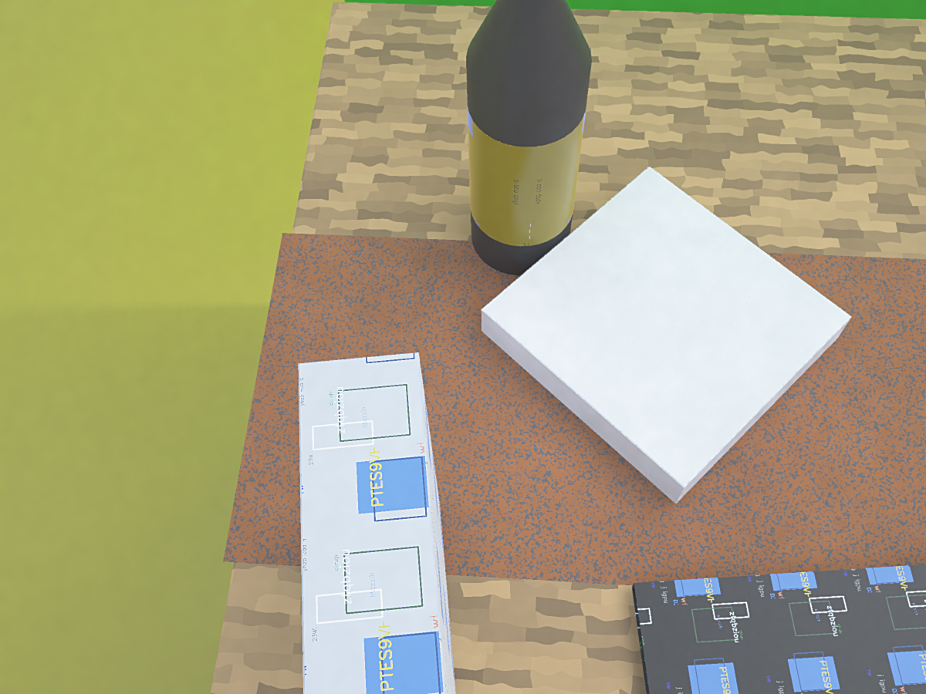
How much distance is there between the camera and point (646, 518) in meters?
0.654

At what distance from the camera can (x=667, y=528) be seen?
0.650 m

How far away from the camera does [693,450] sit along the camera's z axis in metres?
0.640

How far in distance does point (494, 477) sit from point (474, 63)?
0.887 feet

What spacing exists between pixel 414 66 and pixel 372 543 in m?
0.533

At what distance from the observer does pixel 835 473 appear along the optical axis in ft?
2.182

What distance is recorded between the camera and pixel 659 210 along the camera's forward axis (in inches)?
28.68

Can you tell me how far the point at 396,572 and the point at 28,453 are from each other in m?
1.211

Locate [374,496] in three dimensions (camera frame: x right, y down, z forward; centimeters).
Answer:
(-3.8, 6.5, 43.0)

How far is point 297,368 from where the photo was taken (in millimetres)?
712

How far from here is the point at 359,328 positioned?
2.382ft

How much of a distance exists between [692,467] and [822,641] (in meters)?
0.128

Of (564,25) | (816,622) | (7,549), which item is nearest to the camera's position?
(564,25)

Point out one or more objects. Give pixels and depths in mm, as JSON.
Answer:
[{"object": "box", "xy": [663, 329], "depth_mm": 682}]

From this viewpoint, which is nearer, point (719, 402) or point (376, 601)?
point (376, 601)

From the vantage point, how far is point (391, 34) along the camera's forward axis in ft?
2.830

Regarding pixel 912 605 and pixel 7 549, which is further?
pixel 7 549

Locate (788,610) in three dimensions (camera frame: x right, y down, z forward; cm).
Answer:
(20.1, 16.3, 61.1)
